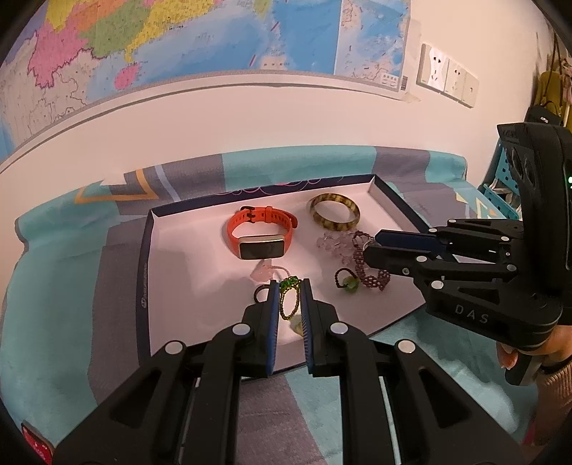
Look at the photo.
[request] Depth reading at pixel (471,254)?
[reply] Somewhere near 12.4 cm.
[request] Guess how far pixel (308,196) is from the lens.
[reply] About 27.2 cm.
[request] Pixel (141,303) or pixel (160,304): which one is farther away from the camera?
[reply] Pixel (160,304) is farther.
[request] Is pixel (415,173) or pixel (142,334) the nearer one?
[reply] The nearer one is pixel (142,334).
[request] Estimate how far from the lens pixel (422,343) is.
[reply] It's about 15.2 cm away.
